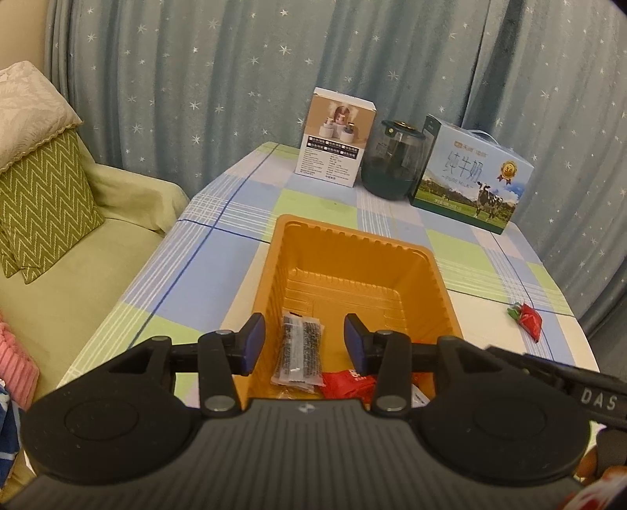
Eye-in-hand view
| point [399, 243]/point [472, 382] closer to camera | Point [472, 382]. |
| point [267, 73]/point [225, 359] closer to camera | Point [225, 359]. |
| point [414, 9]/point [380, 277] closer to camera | Point [380, 277]. |
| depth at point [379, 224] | 533 millimetres. |
